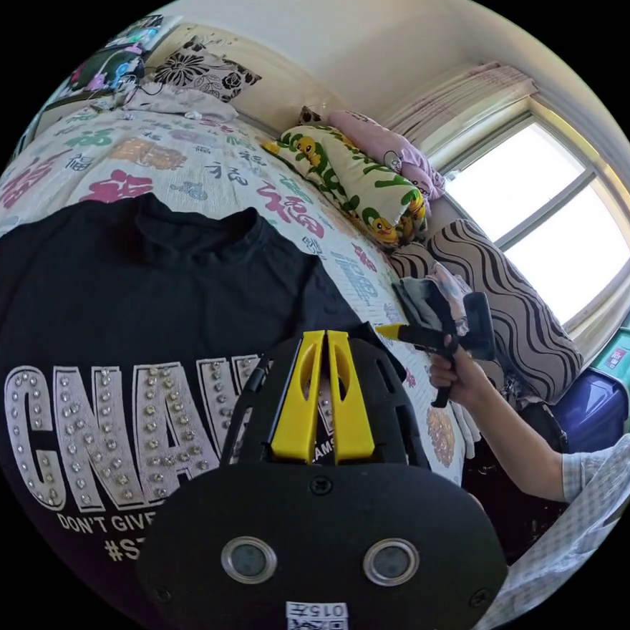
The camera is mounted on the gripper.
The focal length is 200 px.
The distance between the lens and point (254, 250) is 11.4 inches.
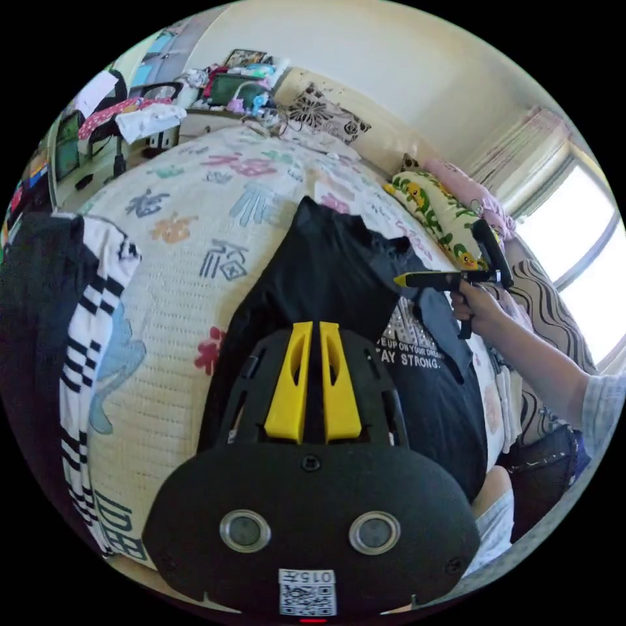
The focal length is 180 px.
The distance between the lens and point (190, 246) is 7.9 inches.
